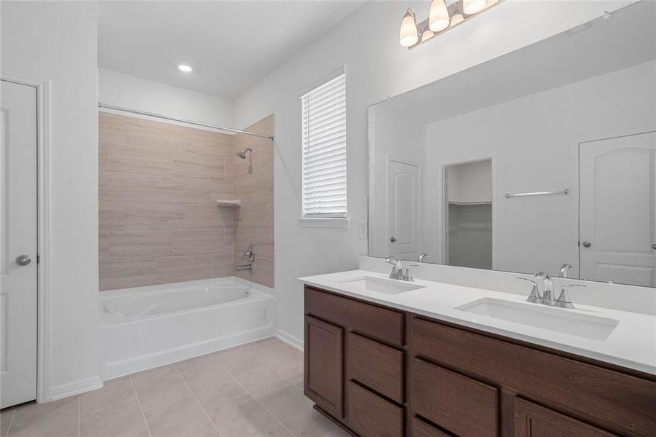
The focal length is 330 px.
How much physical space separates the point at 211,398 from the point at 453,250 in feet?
5.90

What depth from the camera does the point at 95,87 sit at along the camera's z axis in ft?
7.54

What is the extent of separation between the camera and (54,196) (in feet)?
7.09

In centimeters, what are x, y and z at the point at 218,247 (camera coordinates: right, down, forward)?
(-136, 36, 412)

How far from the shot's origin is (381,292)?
6.76 ft

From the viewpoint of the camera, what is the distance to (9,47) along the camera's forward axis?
2.03m

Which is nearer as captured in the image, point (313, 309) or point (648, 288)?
point (648, 288)

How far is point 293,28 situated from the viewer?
267cm

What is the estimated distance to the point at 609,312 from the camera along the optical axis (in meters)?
1.28

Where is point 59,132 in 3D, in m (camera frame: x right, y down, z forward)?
(-1.76, -0.56, 2.18)

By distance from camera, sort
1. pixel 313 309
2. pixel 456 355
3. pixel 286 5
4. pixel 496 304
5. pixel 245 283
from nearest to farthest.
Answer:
1. pixel 456 355
2. pixel 496 304
3. pixel 313 309
4. pixel 286 5
5. pixel 245 283

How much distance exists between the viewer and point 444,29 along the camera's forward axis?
184 centimetres

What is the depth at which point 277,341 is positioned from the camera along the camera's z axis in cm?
322

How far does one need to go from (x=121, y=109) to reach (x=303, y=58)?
1.56 meters

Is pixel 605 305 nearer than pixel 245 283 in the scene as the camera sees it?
Yes

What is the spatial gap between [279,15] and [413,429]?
2746 mm

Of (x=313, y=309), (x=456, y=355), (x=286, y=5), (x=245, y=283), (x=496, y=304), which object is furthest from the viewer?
(x=245, y=283)

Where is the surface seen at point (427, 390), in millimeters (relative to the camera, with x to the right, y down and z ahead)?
(400, 693, 1340)

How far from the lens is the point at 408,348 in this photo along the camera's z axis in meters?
1.43

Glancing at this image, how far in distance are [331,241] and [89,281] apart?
1.75 m

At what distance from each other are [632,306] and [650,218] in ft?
1.13

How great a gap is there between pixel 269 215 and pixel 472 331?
263cm

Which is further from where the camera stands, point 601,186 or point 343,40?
point 343,40
